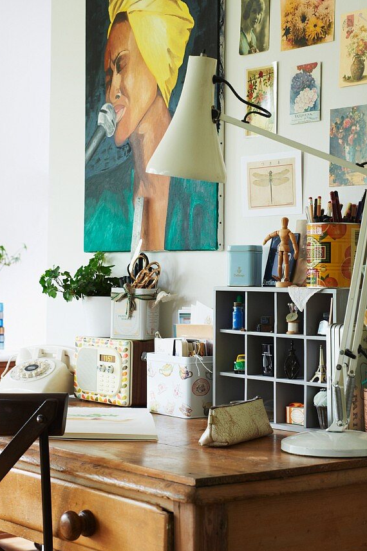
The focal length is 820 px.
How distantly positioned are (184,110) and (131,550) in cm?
81

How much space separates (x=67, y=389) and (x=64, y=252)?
50cm

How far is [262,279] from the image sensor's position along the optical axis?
1.92 meters

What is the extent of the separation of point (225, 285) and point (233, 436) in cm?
60

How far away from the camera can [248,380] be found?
1.83 metres

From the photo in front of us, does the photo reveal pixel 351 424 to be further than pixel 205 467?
Yes

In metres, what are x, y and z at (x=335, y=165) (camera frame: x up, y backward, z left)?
(0.25, -1.85, -0.34)

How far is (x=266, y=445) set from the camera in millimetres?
1493

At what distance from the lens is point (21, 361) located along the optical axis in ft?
8.07

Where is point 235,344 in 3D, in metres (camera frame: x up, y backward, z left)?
(-0.16, -1.91, -0.12)

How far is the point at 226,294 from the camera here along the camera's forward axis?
1.89 meters

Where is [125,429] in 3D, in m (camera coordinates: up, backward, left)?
(-0.30, -1.57, 0.11)

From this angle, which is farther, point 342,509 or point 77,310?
point 77,310

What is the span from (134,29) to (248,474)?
58.8 inches

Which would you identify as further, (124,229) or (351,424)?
(124,229)

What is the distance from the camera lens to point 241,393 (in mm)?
1925

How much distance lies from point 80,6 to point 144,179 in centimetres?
66

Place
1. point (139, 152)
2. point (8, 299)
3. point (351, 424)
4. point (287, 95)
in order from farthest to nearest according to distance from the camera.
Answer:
point (8, 299)
point (139, 152)
point (287, 95)
point (351, 424)

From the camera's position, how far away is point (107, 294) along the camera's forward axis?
2320mm

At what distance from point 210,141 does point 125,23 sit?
93 centimetres

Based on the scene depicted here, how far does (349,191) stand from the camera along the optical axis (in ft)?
5.96

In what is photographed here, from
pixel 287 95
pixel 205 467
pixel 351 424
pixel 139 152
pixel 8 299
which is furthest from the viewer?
pixel 8 299

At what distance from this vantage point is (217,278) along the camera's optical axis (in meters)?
2.13
